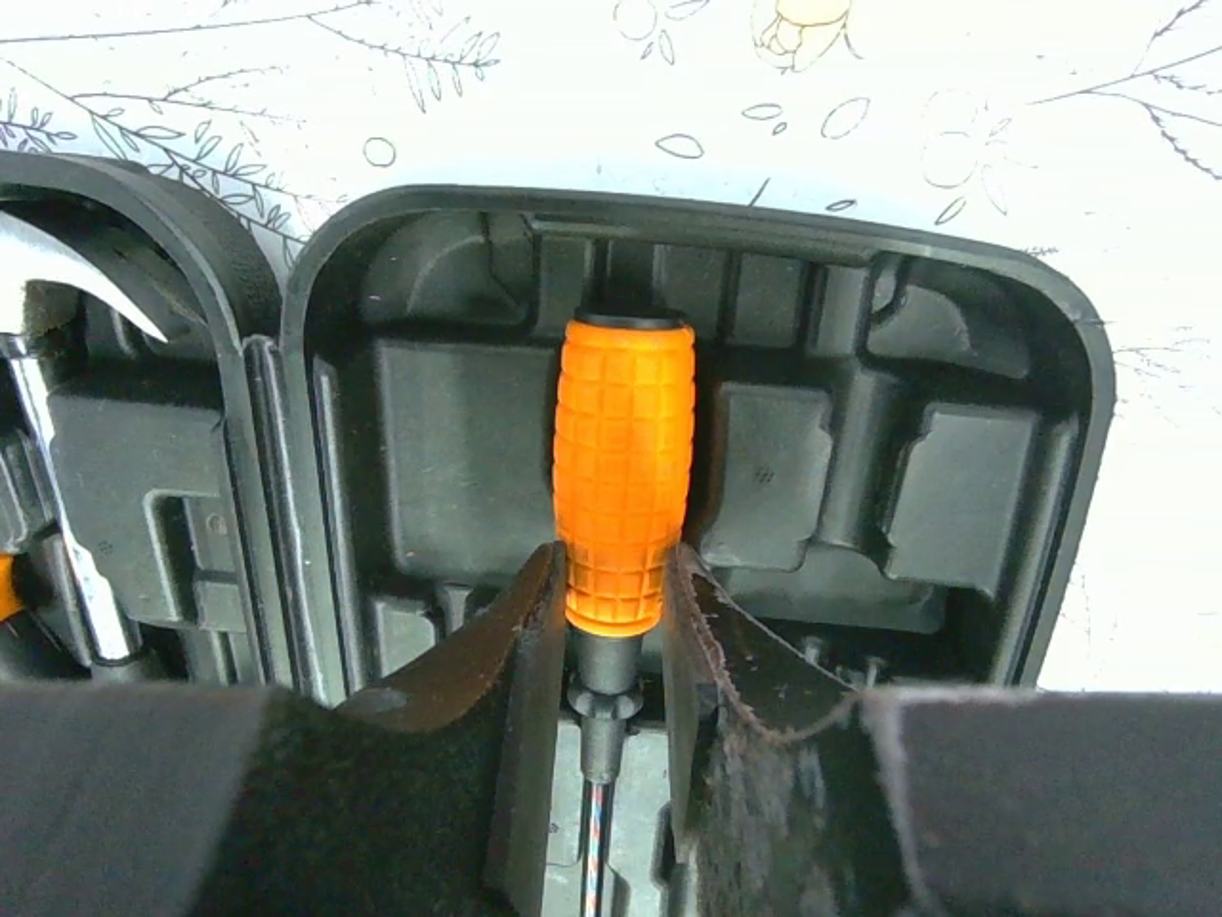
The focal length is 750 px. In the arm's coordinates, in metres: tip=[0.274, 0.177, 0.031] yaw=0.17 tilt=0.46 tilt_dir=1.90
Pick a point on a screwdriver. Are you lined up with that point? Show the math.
Screwdriver: pixel (621, 449)
Going straight down, the gripper lands at: (614, 560)
Error right in the picture ≈ 0.003 m
Error up in the picture ≈ 0.027 m
Picture right, in the arm's axes = (cos(yaw), sin(yaw)) = (cos(0.17), sin(0.17)) = (0.986, 0.169)
Picture up, in the arm's axes = (-sin(yaw), cos(yaw)) = (-0.169, 0.986)
Move = error right × picture right + error up × picture up = 0.003 × (0.986, 0.169) + 0.027 × (-0.169, 0.986) = (-0.002, 0.027) m
Target = tip + move = (0.274, 0.177) + (-0.002, 0.027) = (0.272, 0.204) m
Length of the move = √((-0.002)² + 0.027²) = 0.027 m
Lined up (within 0.02 m)? 0.027 ≥ 0.02, so no
